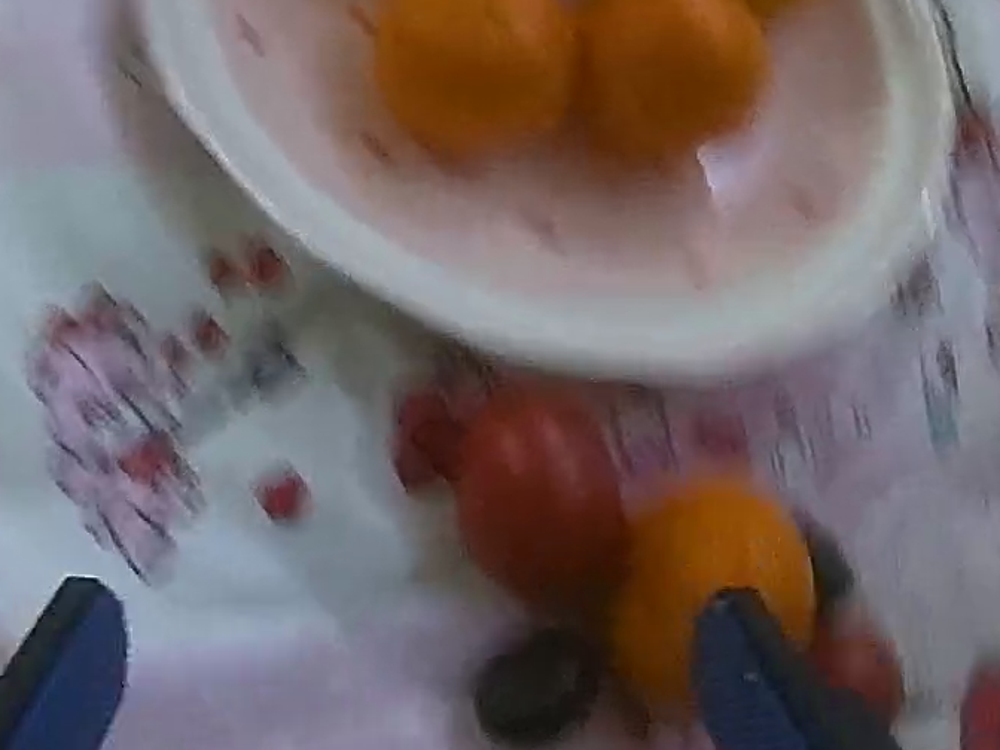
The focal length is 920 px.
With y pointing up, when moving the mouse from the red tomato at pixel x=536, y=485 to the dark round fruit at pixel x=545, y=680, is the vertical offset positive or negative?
negative
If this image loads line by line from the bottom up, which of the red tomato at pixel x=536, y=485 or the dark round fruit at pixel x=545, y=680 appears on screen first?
the dark round fruit
